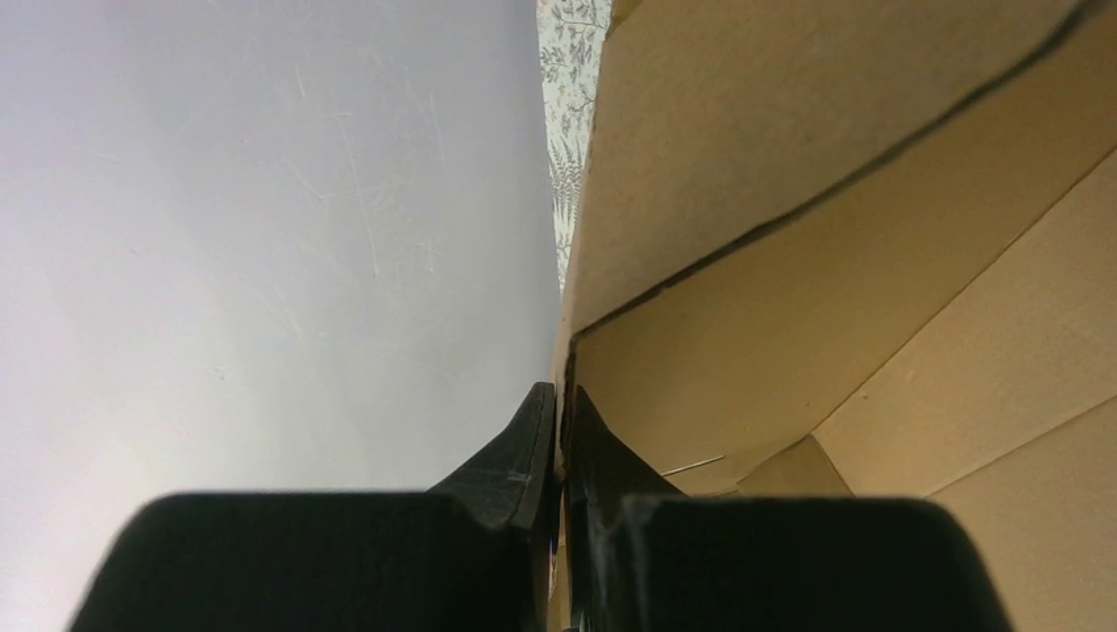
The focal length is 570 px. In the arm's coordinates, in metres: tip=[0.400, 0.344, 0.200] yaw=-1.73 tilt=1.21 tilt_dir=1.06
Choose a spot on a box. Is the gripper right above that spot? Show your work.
Box: pixel (839, 332)
Going straight down, the gripper lands at: (1026, 272)
Offset right in the image ≈ -0.023 m
Offset up in the image ≈ -0.026 m
Image right, in the arm's axes = (cos(yaw), sin(yaw)) = (cos(-1.73), sin(-1.73)) = (-0.159, -0.987)
Image up, in the arm's axes = (-sin(yaw), cos(yaw)) = (0.987, -0.159)
Move = offset right * image right + offset up * image up = -0.023 * (-0.159, -0.987) + (-0.026) * (0.987, -0.159) = (-0.022, 0.027) m
Target = tip + move = (0.400, 0.344) + (-0.022, 0.027) = (0.378, 0.371) m
Distance to move = sqrt((-0.022)^2 + 0.027^2) = 0.035 m
Lined up (within 0.02 m)? 0.035 >= 0.02, so no
